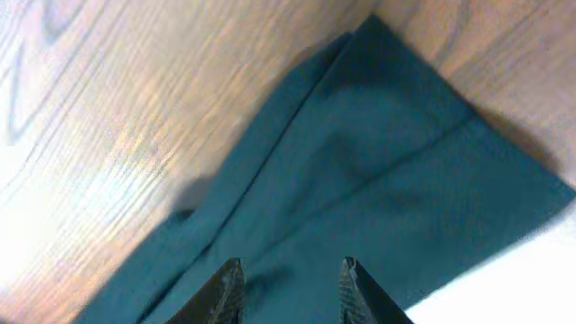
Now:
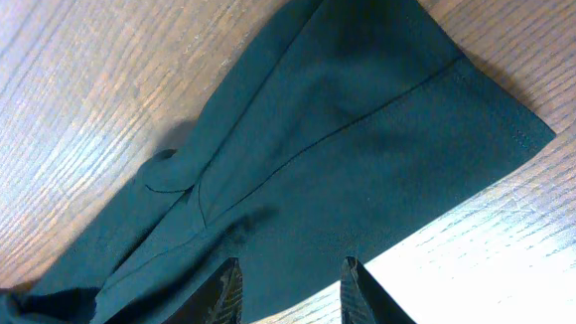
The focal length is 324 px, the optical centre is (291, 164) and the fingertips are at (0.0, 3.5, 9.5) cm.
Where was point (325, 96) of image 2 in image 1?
[338, 155]
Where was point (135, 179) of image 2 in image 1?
[155, 236]
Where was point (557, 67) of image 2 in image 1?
out of view
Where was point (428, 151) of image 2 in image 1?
[446, 212]
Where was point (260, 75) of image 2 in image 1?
[272, 135]
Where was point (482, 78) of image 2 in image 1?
[495, 136]
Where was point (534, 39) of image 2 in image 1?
[550, 94]
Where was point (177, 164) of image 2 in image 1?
[194, 223]
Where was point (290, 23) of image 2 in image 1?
[300, 86]
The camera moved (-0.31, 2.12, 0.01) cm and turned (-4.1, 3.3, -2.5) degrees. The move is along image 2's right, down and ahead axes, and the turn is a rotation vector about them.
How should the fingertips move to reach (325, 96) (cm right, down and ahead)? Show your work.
In image 1: (338, 155)
Lens distortion: small
With the camera's turn undone = (338, 155) rotated by (4.1, -3.3, 2.5) degrees = (320, 134)
Parallax in y = 134 - 96 = 38 px
Pixels from centre = 134 - 164 = -30 px
Depth = (focal length * move down - pixels from centre * move ahead) / parallax = (324 * 2.12 - (-30) * 0.01) / 38 = (686.88 - (-0.3)) / 38 = 687.18 / 38 = 18.1 cm
Right of the camera = (x - centre x) * depth / focal length = (325 - 291) * 18.1 / 324 = 1.9 cm
Down from the camera = (y - centre y) * depth / focal length = (96 - 164) * 18.1 / 324 = -3.8 cm
Offset = (right, down, depth) - fingertips = (1.9, -3.8, 18.1) - (0.0, 3.5, 9.5) = (1.9, -7.3, 8.6) cm
Between the fingers? no
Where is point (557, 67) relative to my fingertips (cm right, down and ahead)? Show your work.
In image 1: out of view, so can't triangulate
Depth: about 14.6 cm
Right of the camera: about 12.2 cm
Down from the camera: about -4.4 cm
Offset = (right, down, depth) - fingertips = (12.2, -4.4, 14.6) - (0.0, 3.5, 9.5) = (12.2, -7.9, 5.1) cm
Between the fingers? no
